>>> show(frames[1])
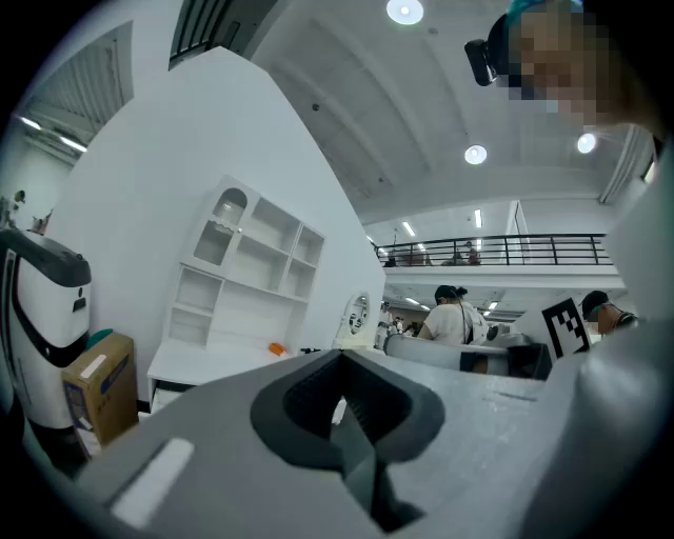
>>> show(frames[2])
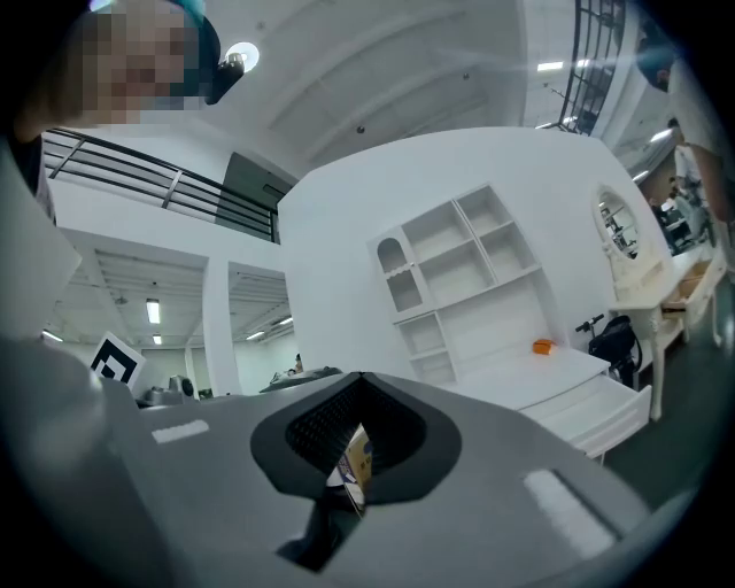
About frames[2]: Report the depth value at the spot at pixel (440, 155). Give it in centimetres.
127
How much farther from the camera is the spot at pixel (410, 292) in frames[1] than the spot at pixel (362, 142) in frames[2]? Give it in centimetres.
186
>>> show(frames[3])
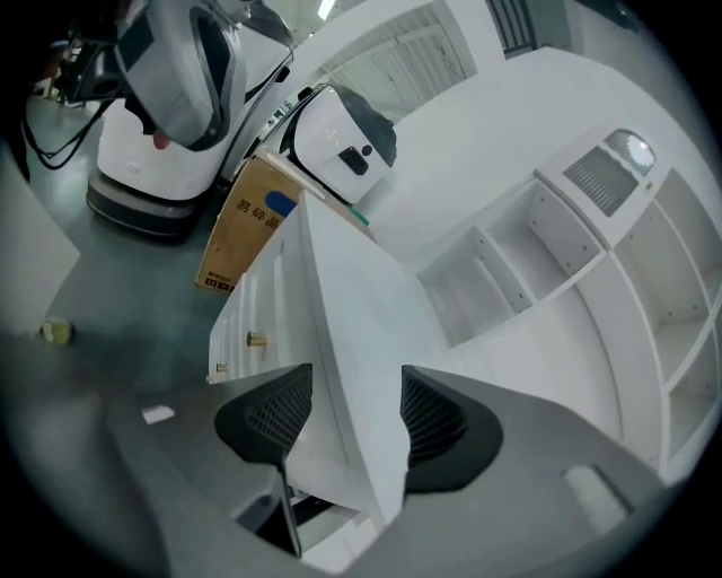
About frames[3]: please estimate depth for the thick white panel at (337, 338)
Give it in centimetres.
14
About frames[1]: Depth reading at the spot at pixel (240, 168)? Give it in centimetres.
108
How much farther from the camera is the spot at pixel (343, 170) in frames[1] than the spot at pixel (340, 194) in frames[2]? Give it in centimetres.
292
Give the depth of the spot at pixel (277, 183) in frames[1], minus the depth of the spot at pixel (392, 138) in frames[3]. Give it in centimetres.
68
